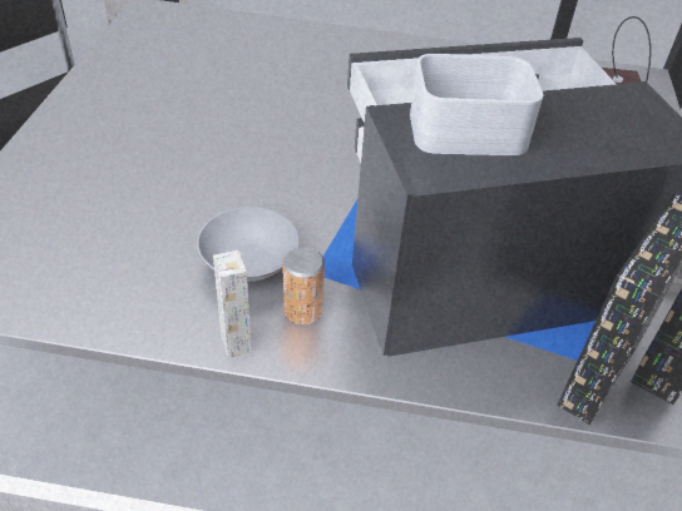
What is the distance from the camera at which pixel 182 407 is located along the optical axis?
208.4cm

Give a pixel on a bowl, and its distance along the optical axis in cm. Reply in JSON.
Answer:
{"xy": [250, 237], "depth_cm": 132.6}

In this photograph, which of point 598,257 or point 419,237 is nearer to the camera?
point 419,237

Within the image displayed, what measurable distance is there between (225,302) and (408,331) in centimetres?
28.7

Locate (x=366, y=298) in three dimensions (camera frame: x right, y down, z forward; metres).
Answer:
(0.044, 0.073, 1.221)

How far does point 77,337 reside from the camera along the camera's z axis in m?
1.16

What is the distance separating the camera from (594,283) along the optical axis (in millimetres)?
1156

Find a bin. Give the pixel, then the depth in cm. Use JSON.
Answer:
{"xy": [474, 117], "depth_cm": 94.5}

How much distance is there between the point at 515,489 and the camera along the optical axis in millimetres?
1953

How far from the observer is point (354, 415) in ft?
6.87

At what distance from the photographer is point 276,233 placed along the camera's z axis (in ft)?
4.32

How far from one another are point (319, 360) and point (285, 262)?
16.6 cm

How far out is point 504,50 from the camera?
125.2 cm

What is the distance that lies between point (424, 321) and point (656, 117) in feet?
1.55

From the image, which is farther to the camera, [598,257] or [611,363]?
[598,257]

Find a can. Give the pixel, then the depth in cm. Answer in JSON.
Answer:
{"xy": [304, 286], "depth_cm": 112.7}

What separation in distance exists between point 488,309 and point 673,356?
11.05 inches

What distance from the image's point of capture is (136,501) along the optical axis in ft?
2.84

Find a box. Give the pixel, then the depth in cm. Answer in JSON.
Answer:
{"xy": [632, 306], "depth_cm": 91.2}

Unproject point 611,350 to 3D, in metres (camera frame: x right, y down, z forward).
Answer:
(0.369, 0.129, 0.976)
